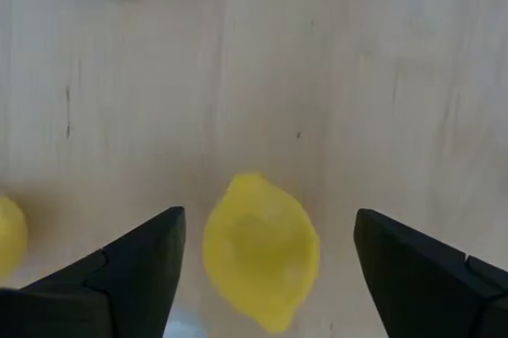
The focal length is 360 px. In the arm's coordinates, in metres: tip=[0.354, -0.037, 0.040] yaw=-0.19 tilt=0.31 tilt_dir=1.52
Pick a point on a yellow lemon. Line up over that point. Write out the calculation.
Yellow lemon: pixel (260, 237)
Where the gripper would land: (268, 224)
Offset right in the picture ≈ -0.002 m
Offset up in the picture ≈ -0.004 m
Picture right, in the arm's axes = (cos(yaw), sin(yaw)) = (cos(-0.19), sin(-0.19)) = (0.982, -0.189)
Picture up, in the arm's axes = (-sin(yaw), cos(yaw)) = (0.189, 0.982)
Move = offset right * picture right + offset up * picture up = -0.002 * (0.982, -0.189) + (-0.004) * (0.189, 0.982) = (-0.003, -0.004) m
Target = tip + move = (0.354, -0.037) + (-0.003, -0.004) = (0.351, -0.041) m
Length of the move = sqrt((-0.003)^2 + (-0.004)^2) = 0.005 m
Already lined up (within 0.02 m)? 0.005 < 0.02, so yes
